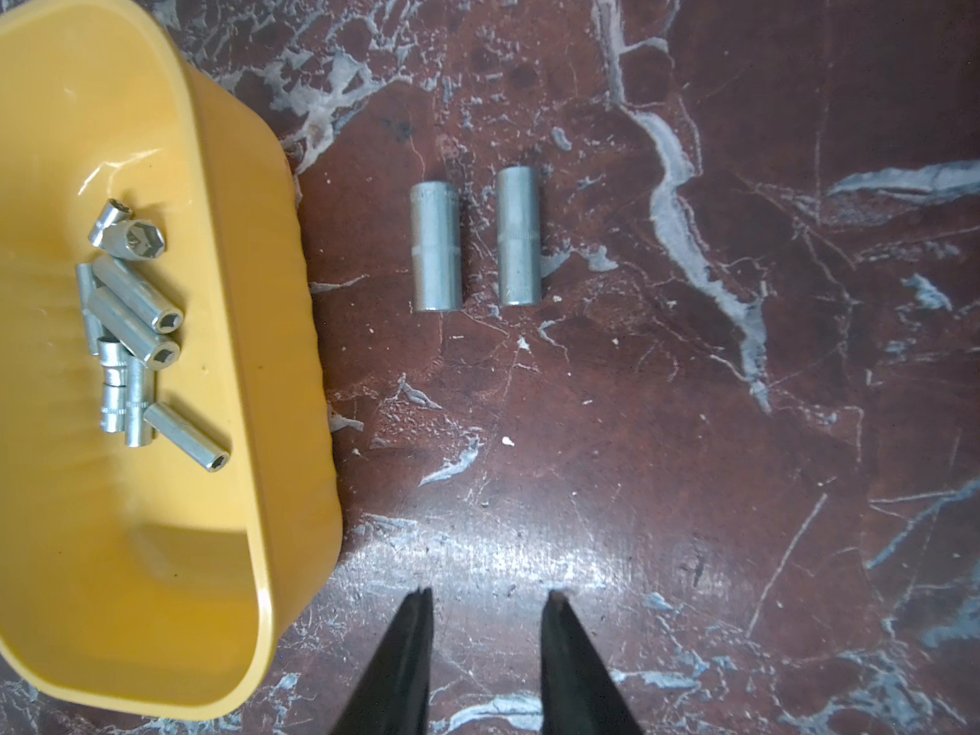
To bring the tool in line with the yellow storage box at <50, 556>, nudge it left.
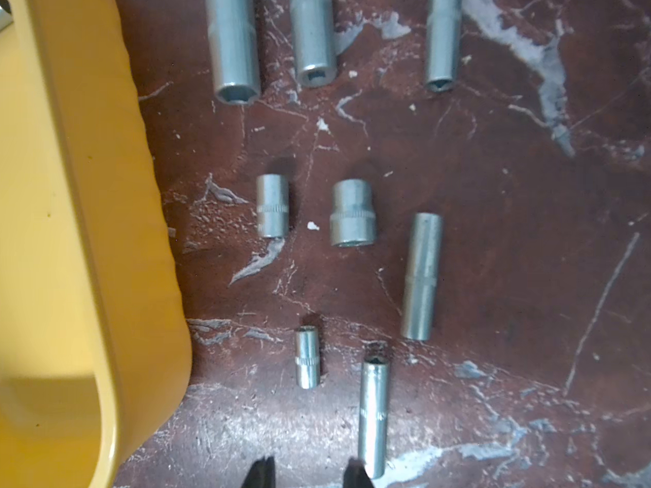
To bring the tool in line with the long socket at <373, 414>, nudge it right.
